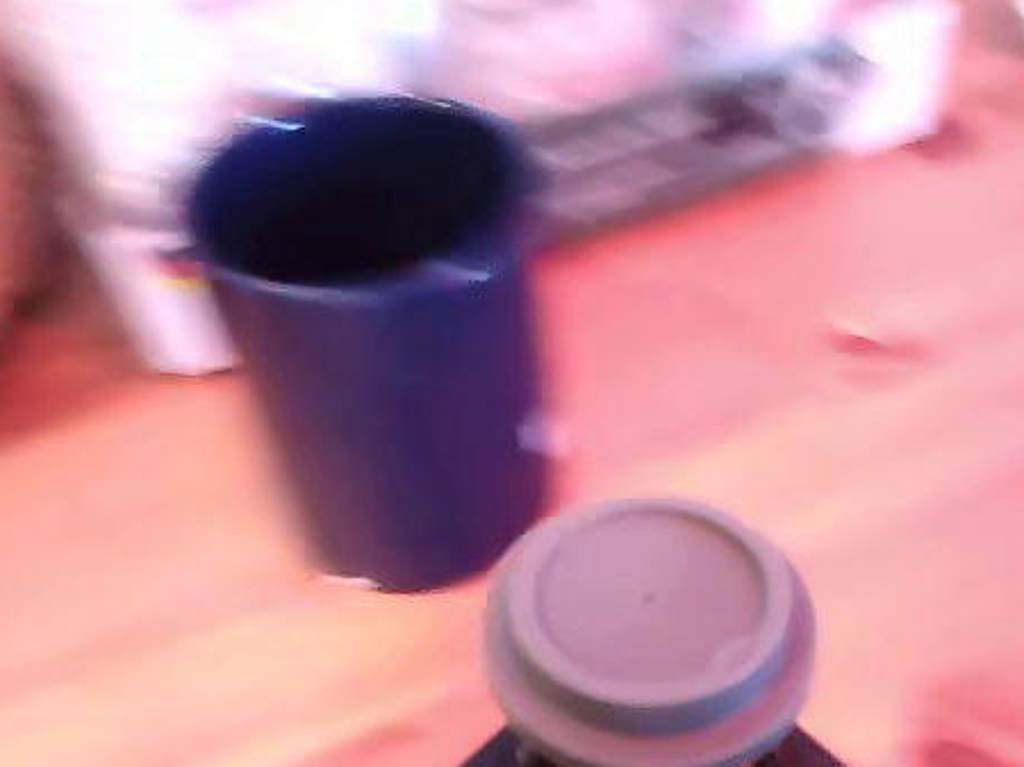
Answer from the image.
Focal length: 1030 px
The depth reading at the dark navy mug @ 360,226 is 10.7 inches.
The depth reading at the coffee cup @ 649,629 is 4.2 inches.
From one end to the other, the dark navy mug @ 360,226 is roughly 4.7 inches.
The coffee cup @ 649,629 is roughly 1.3 inches across.
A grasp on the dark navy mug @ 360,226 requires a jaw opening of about 2.5 inches.
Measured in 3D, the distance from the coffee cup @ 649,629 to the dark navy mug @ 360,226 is 7.8 inches.
